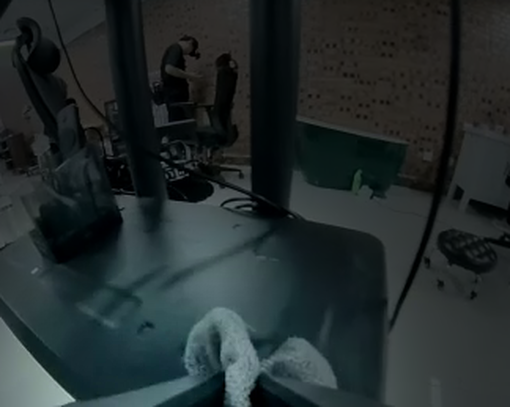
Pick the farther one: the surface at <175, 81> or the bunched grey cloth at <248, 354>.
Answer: the surface at <175, 81>
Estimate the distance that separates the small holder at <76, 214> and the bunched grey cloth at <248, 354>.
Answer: 241 mm
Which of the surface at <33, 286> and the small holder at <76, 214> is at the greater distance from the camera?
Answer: the small holder at <76, 214>
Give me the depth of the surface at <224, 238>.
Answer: 231 mm
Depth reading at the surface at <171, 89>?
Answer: 2521 mm
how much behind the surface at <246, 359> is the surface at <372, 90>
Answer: 2332 mm
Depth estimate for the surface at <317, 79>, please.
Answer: 2595 mm
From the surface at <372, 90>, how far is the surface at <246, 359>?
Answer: 2956 mm
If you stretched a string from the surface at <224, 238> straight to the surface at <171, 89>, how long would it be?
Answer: 2778 mm
